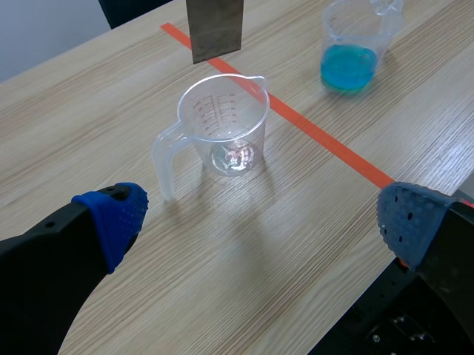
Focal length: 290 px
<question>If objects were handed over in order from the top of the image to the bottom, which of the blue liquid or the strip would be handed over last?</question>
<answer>the strip</answer>
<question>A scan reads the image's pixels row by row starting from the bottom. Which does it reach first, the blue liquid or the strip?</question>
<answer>the strip</answer>
